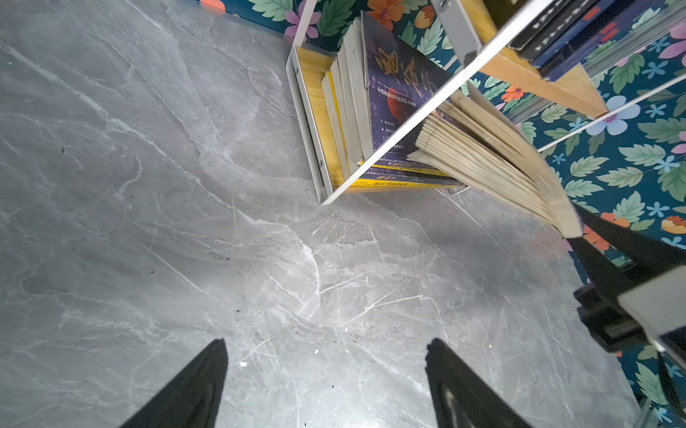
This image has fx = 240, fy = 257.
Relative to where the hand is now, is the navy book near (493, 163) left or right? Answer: Right
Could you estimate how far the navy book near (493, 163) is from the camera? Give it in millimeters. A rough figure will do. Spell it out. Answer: Two hundred six millimetres
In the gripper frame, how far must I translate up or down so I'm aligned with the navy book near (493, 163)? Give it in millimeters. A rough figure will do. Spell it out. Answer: Up by thirty-four millimetres
